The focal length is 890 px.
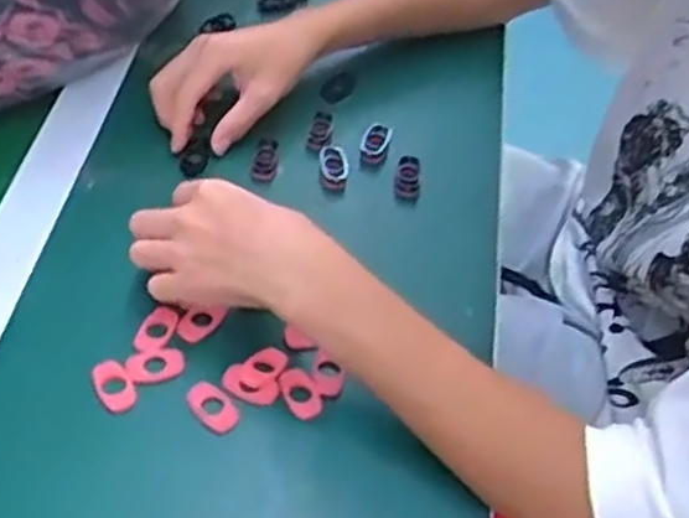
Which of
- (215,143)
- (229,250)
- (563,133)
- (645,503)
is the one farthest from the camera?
(563,133)

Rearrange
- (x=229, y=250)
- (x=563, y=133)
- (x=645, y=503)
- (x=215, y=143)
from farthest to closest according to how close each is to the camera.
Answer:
(x=563, y=133) → (x=215, y=143) → (x=229, y=250) → (x=645, y=503)

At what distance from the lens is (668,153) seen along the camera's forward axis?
66.7 cm

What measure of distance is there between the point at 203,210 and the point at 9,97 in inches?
9.23

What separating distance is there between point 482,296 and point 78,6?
335 mm

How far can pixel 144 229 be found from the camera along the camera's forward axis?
0.525 meters

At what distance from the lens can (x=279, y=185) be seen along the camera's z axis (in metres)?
0.631

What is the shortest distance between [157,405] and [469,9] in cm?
44.7

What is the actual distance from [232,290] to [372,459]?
4.77 inches

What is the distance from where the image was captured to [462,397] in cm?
46.4

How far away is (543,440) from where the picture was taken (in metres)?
0.456

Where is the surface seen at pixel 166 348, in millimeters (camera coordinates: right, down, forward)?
(-106, 54, 527)

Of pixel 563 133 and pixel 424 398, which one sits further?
pixel 563 133

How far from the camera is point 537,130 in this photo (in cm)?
93.8

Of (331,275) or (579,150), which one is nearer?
(331,275)

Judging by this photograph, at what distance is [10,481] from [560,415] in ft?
0.967

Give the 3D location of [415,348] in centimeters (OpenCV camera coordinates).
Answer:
(3.8, 4.7, 47.0)

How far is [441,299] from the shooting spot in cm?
58.4

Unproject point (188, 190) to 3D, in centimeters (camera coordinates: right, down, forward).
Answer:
(-9.3, -4.1, 53.0)

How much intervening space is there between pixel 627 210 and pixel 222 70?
332mm

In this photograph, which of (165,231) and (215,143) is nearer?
(165,231)

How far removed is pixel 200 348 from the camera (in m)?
0.532

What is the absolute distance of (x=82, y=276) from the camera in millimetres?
552
